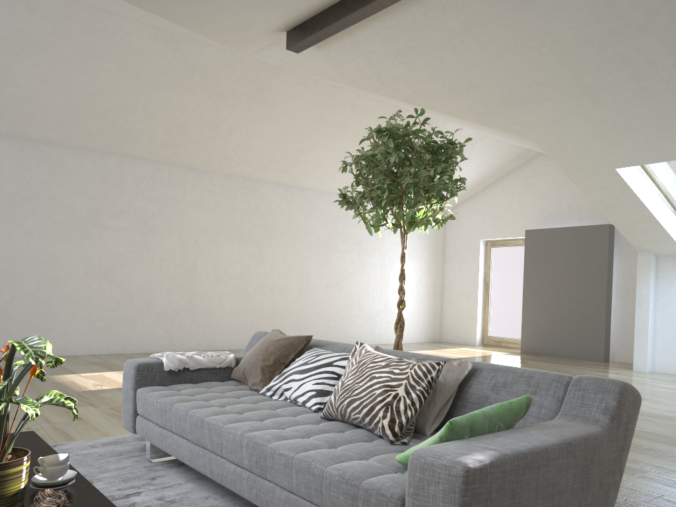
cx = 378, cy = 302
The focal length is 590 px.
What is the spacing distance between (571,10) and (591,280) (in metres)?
5.68

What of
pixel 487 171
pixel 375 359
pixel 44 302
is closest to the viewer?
pixel 375 359

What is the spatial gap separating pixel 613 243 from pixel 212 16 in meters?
7.19

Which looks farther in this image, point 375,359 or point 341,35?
point 341,35

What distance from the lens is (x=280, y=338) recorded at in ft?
10.8

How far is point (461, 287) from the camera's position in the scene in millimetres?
12202

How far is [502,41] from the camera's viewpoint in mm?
5329

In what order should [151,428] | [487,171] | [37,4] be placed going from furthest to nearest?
[487,171], [37,4], [151,428]

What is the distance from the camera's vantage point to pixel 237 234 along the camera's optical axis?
9.39m

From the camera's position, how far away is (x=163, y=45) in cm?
641

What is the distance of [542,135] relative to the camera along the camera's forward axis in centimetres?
648

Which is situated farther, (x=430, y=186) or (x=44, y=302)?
(x=44, y=302)

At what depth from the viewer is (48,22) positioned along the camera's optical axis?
19.1ft

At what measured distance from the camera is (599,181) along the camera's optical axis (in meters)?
7.00

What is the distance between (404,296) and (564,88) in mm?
3409

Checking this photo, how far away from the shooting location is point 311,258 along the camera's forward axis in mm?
10343

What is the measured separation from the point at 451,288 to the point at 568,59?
7.39 m

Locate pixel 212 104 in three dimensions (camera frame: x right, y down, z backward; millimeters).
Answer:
(-2131, -2540, -7537)

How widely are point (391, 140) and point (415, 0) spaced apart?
2.79 meters

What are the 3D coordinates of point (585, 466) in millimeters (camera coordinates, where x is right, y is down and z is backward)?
(643, 511, -1823)

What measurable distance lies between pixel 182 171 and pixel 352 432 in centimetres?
744

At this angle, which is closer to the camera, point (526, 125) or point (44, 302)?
point (526, 125)

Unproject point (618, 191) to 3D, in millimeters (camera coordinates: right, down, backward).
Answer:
(2901, -1335, -7091)
